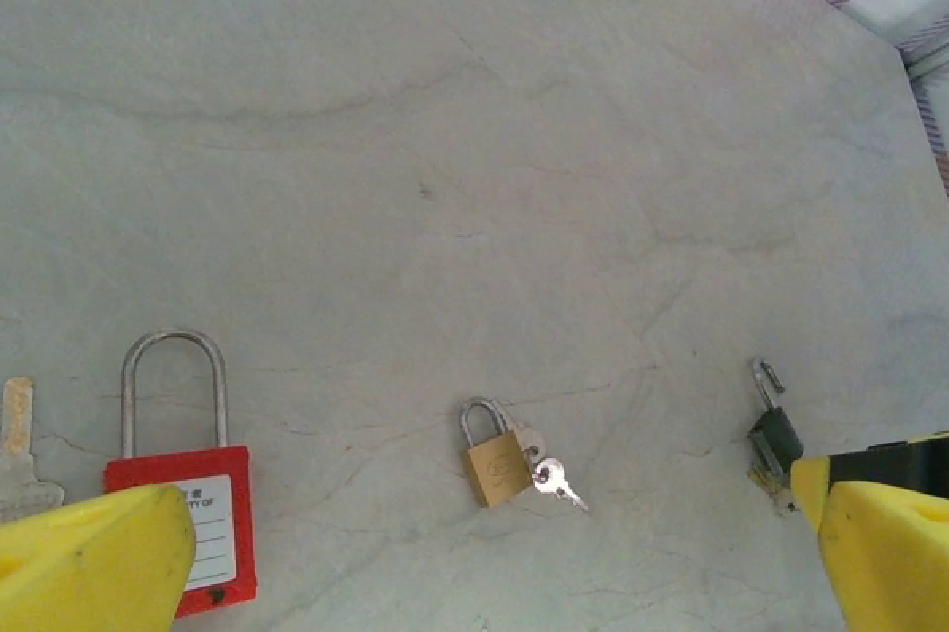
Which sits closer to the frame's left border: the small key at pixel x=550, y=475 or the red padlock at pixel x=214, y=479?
The red padlock.

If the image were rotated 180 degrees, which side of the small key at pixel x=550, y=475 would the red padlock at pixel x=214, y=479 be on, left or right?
Right.

